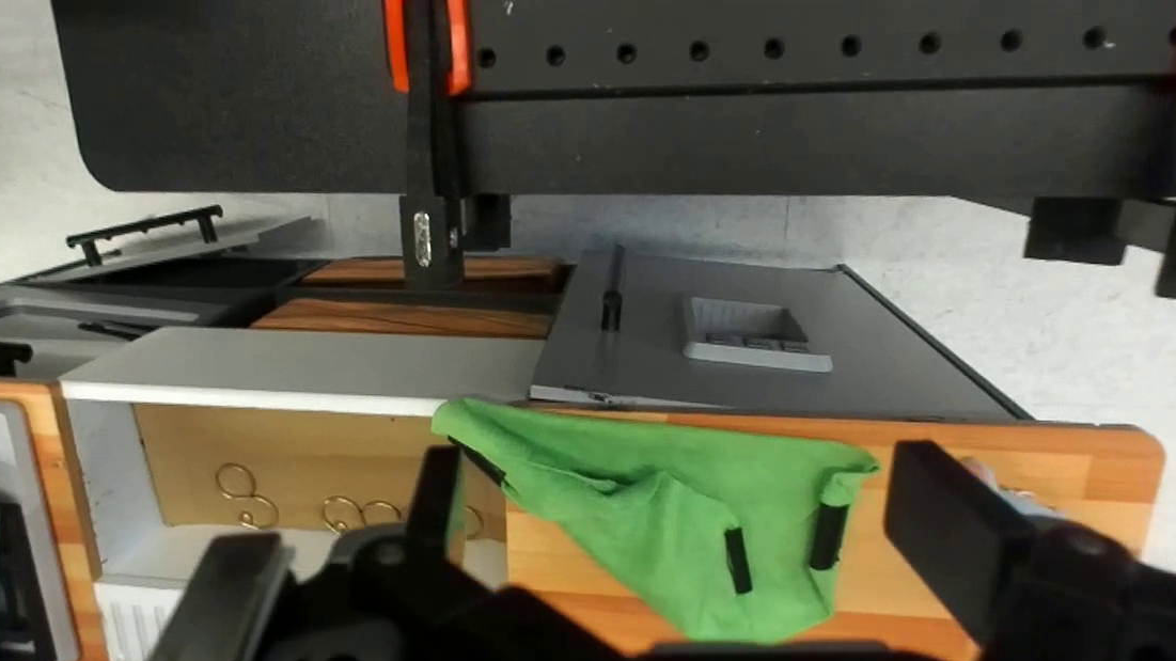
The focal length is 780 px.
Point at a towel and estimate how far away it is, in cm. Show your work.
Pixel: (639, 491)
Opposite edges: (638, 595), (658, 423)
Apparent size = √((658 - 638)² + (595 - 423)²) = 173 px
Actual size ≈ 11.0 cm
Depth = focal length × actual size / apparent size = 780 × 11.0 / 173 = 49.6 cm
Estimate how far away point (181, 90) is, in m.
0.325
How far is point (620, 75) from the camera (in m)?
0.280
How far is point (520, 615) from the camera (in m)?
0.092
